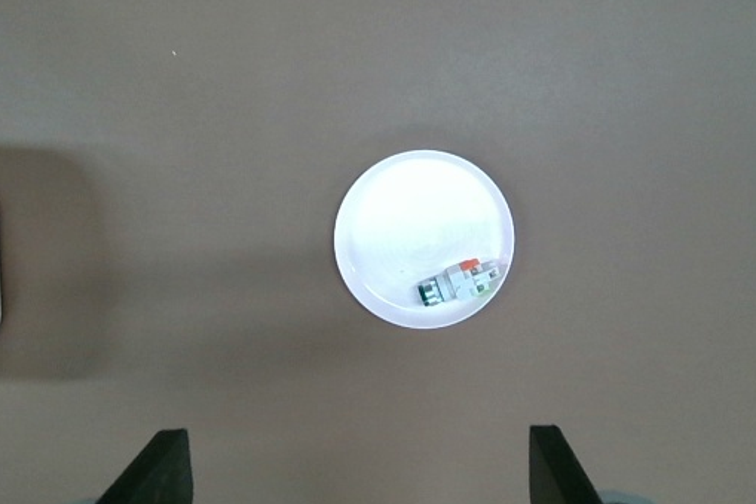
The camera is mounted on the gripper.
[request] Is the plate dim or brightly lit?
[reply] Brightly lit, nearly washed out.
[request] Measured side to side, is the object @ (403,226) larger than 27 centimetres?
[reply] no
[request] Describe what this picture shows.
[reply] A round white plate holding a small white, green and orange-red object sits on a plain brownish-grey surface, with two dark gripper fingers at the bottom edge.
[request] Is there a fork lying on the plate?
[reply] No, there isn't.
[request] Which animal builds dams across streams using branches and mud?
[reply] Beavers build dams out of branches and mud.
